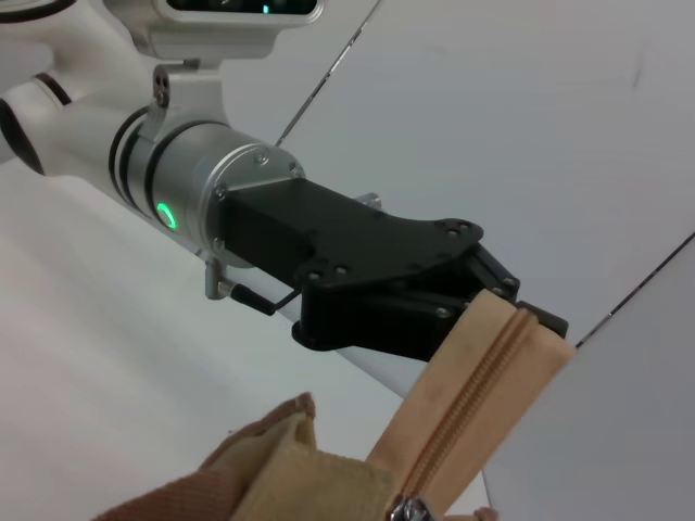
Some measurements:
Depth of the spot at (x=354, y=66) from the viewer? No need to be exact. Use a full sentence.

From the viewpoint of this photo, the spot at (x=354, y=66) is 65 cm away.

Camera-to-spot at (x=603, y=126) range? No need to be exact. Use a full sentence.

The camera's distance to the spot at (x=603, y=126) comes out to 66 cm.

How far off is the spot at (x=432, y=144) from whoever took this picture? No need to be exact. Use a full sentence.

Relative to the camera, the spot at (x=432, y=144) sits at a depth of 67 cm.

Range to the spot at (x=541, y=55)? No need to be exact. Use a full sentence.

Relative to the camera, the spot at (x=541, y=55) sits at a depth of 64 cm.

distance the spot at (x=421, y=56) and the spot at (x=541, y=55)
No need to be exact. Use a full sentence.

The real-world distance between the spot at (x=421, y=56) and the spot at (x=541, y=55) is approximately 11 cm.

